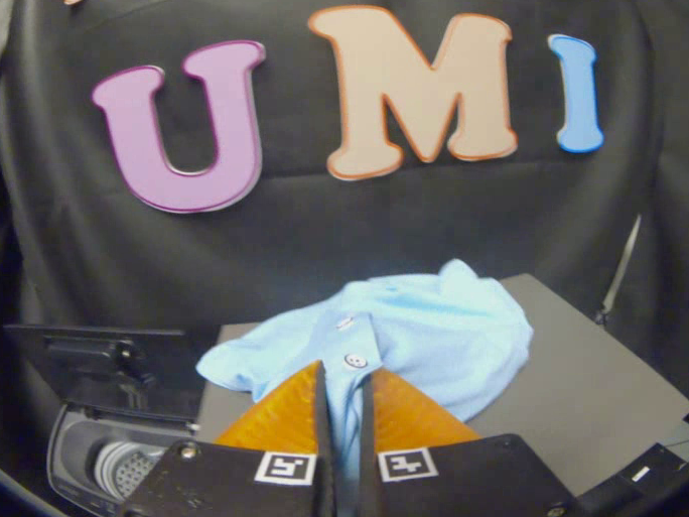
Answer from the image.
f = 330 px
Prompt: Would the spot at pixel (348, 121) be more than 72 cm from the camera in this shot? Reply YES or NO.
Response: NO.

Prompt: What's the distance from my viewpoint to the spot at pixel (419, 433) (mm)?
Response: Around 85 mm.

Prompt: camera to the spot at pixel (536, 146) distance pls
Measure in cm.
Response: I'd say 49.0 cm.

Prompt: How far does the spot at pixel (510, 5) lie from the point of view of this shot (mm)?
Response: It's about 340 mm away.

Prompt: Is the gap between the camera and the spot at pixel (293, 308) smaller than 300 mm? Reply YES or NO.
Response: NO.

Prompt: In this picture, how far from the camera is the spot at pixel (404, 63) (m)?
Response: Somewhere near 0.386 m.

